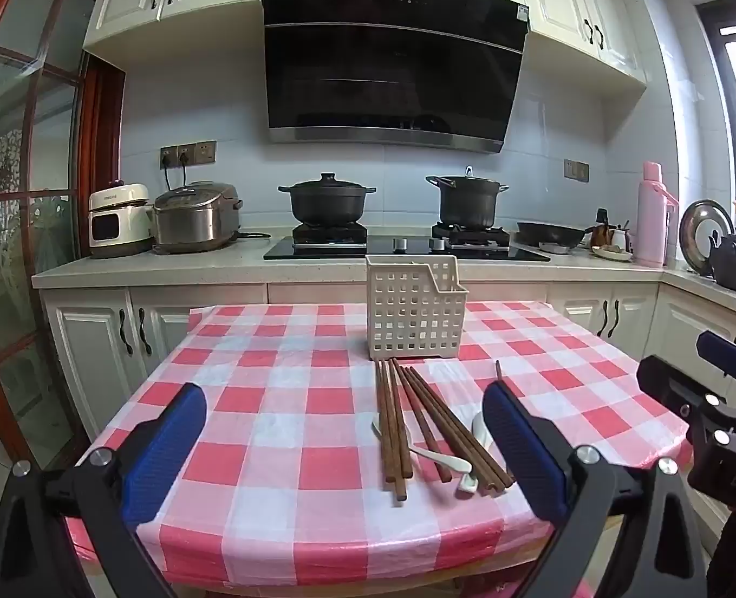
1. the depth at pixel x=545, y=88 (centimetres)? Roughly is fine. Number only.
119
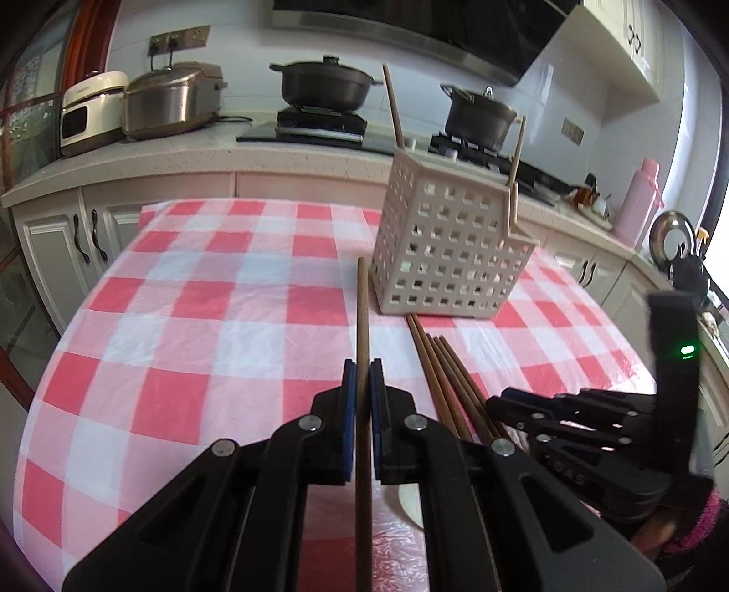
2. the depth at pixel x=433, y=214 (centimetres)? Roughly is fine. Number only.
21
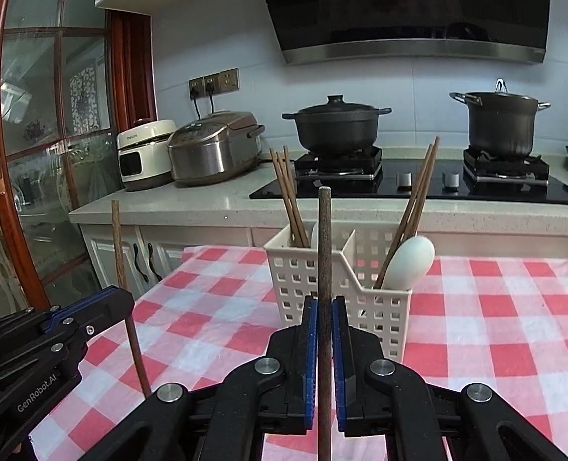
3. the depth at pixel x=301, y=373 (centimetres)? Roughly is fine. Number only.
8
